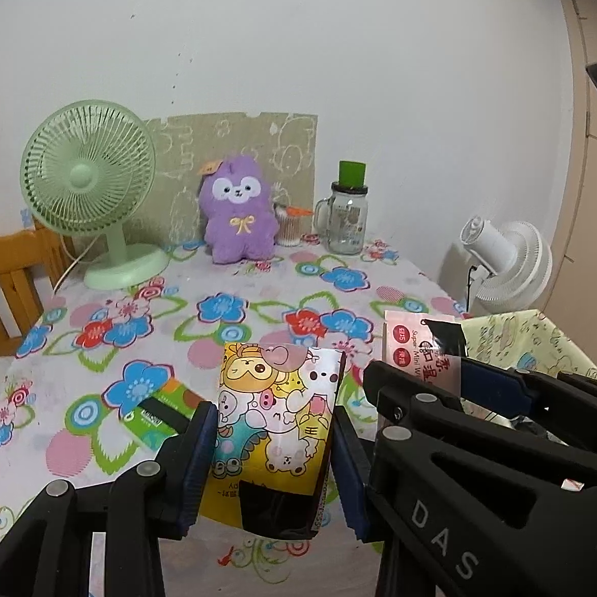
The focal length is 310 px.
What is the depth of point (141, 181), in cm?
40.0
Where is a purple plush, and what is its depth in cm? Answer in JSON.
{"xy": [238, 210], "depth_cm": 53.5}
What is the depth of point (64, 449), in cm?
24.5
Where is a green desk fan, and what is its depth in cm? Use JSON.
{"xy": [90, 188], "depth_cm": 35.7}
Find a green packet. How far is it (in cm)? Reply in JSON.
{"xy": [159, 414], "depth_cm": 26.2}
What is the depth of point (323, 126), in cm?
57.1
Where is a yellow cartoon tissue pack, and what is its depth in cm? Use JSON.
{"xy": [276, 422], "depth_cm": 10.7}
